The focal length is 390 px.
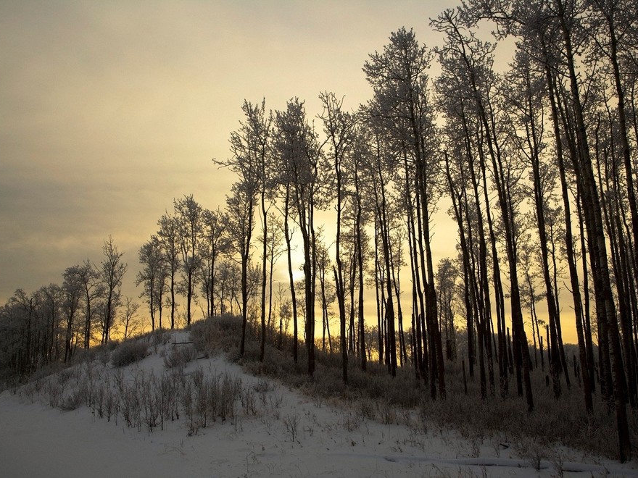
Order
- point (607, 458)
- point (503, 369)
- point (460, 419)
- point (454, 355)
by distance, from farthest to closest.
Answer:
point (454, 355) > point (503, 369) > point (460, 419) > point (607, 458)

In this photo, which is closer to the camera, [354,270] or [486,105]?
[486,105]

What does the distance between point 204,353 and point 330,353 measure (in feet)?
25.8

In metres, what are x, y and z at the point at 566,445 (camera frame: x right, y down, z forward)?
(4.93, 4.12, 7.62)

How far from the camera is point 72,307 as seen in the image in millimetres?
41278

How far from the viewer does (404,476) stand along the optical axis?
20.4ft

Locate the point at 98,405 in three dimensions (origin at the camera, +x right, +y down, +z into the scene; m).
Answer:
(-6.66, 5.04, 11.78)

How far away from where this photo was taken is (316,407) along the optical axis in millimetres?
11292

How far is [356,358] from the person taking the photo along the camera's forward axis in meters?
24.5

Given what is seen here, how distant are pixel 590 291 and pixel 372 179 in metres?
17.3

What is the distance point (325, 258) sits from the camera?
92.1 ft

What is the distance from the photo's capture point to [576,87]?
7606mm

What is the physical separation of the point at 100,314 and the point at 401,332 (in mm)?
37005

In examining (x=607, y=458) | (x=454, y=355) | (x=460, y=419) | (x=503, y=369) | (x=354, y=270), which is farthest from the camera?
(x=454, y=355)

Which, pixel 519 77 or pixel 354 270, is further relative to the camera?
pixel 354 270

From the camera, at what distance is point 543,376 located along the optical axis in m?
21.3

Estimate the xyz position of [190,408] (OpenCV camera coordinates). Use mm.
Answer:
(-3379, 4466, 10218)

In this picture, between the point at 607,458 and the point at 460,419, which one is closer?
the point at 607,458

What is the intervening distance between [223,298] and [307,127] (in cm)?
2465

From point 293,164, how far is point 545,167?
1005 centimetres

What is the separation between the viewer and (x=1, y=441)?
30.6 feet

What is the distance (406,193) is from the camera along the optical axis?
57.9 ft

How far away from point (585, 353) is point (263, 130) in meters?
15.5
